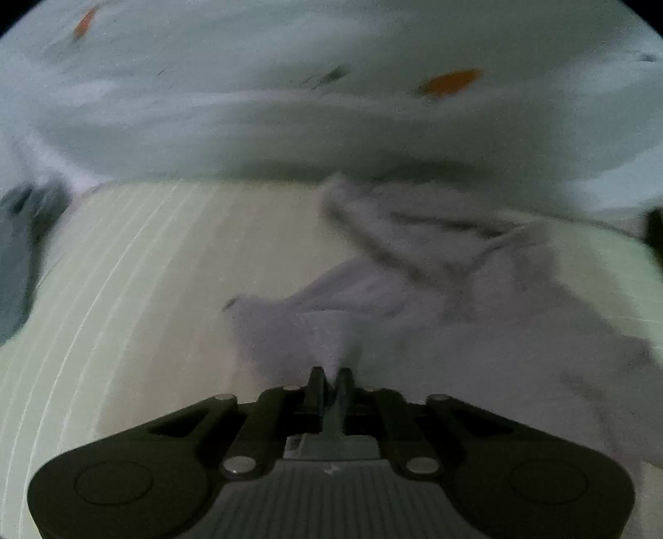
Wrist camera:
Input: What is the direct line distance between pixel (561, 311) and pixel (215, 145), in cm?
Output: ~46.1 cm.
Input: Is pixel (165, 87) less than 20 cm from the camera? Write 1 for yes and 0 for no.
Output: 0
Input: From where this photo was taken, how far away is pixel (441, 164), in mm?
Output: ~348 mm.
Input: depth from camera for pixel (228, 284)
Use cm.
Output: ~29.0 cm.
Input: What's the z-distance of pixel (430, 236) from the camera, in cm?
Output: ~31.3 cm.
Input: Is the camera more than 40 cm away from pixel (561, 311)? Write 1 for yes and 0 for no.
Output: 0
